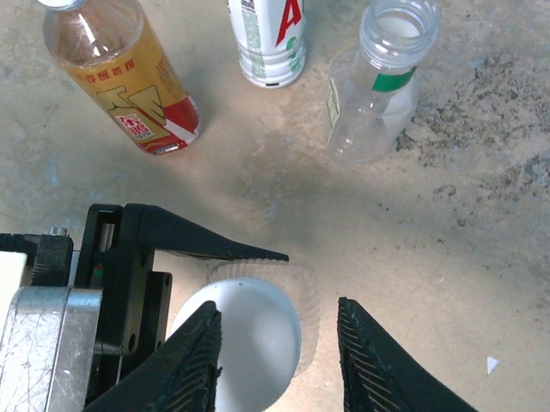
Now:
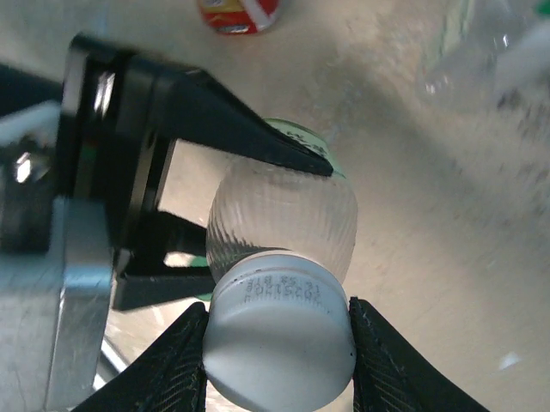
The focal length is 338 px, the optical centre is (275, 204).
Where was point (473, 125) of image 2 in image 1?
[384, 169]
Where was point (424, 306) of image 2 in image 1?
[401, 336]
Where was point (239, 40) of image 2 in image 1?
[173, 156]
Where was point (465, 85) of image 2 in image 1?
[366, 141]
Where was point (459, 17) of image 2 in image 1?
[333, 100]
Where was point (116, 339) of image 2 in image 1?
out of view
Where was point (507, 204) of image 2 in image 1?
[435, 224]
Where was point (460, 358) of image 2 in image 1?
[449, 375]
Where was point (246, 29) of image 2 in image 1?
[177, 146]
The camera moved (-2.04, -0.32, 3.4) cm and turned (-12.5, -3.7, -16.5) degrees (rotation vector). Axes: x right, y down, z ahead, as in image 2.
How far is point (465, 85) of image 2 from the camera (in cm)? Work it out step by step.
In image 1: (366, 141)
Lens distortion: small
Without the rotation = (366, 141) rotated by (12.5, 3.7, 16.5) degrees = (422, 94)
Disparity in x = 422 - 465 = -43 px
Pixels from centre = 422 - 275 = 147 px
Depth = (focal length * move right - pixels from centre * move ahead) / disparity = (338 * (-2.04) - 147 * 3.4) / (-43) = (-689.52 - 499.8) / (-43) = -1189.32 / (-43) = 27.7 cm
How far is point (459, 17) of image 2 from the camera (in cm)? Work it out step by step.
In image 1: (333, 100)
Lens distortion: small
Without the rotation = (333, 100) rotated by (12.5, 3.7, 16.5) degrees = (404, 38)
Disparity in x = 404 - 459 = -55 px
Pixels from centre = 404 - 275 = 129 px
Depth = (focal length * move right - pixels from centre * move ahead) / disparity = (338 * (-2.04) - 129 * 3.4) / (-55) = (-689.52 - 438.6) / (-55) = -1128.12 / (-55) = 20.5 cm
